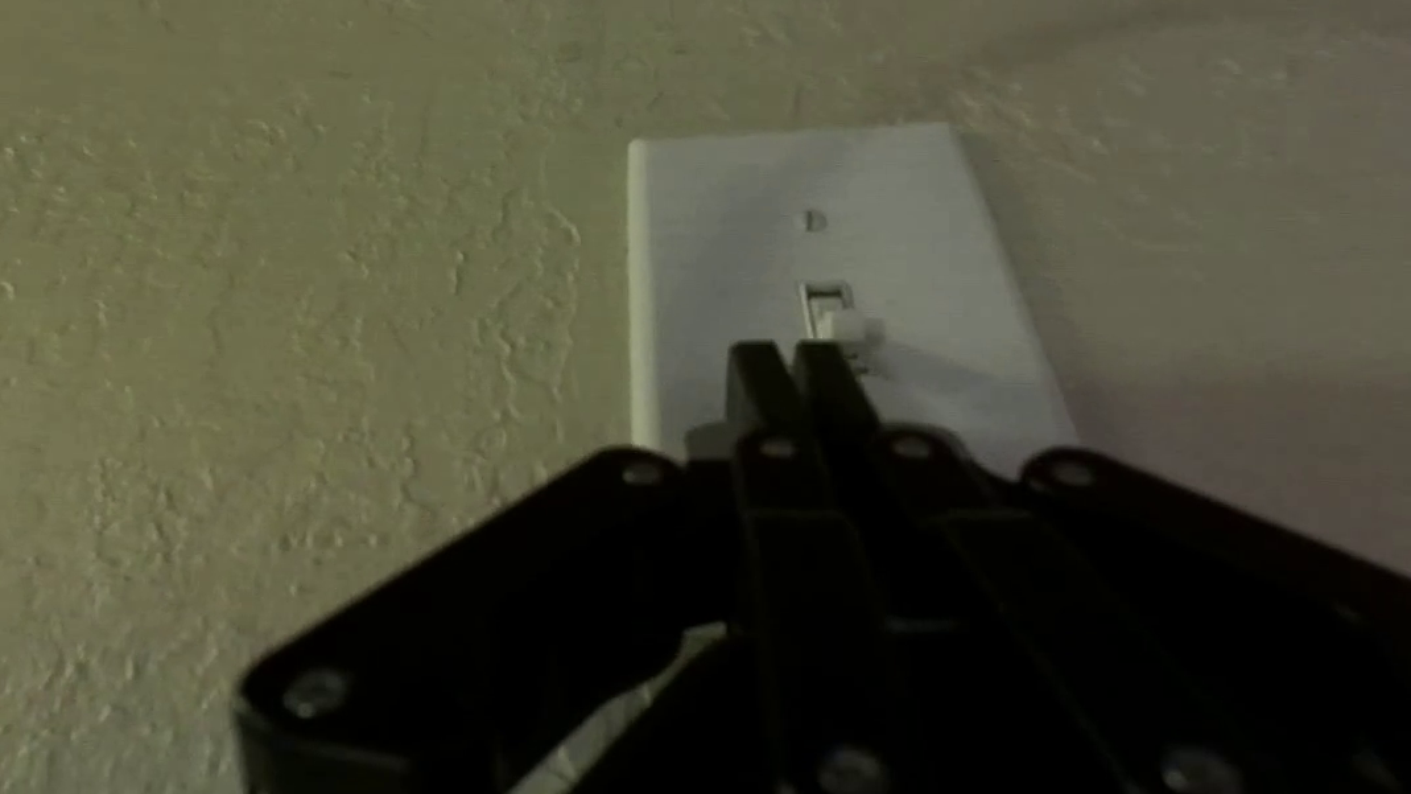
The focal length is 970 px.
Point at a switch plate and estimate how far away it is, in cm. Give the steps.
Pixel: (778, 270)
Endpoints: (629, 301), (1022, 296)
Span in pixels = sqrt((1022 - 629)**2 + (301 - 296)**2) = 393 px
Real span ~ 8.2 cm
Distance = focal length * real span / span in pixels = 970 * 8.2 / 393 = 20.2 cm
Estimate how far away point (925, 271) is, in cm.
20.7
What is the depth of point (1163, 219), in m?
0.215
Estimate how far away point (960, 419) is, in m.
0.183
